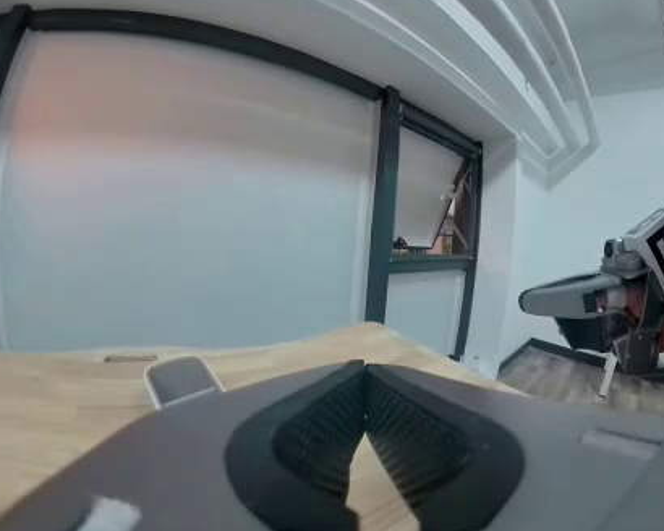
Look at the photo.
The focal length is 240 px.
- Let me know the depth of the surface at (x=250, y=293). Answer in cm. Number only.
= 98.6
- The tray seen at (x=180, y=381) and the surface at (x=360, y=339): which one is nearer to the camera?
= tray seen at (x=180, y=381)
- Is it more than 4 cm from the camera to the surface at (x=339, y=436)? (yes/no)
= yes
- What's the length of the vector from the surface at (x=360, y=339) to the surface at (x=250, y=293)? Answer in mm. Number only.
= 516
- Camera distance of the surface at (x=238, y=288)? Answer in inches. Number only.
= 37.7
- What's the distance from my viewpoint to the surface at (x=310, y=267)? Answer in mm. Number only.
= 1109
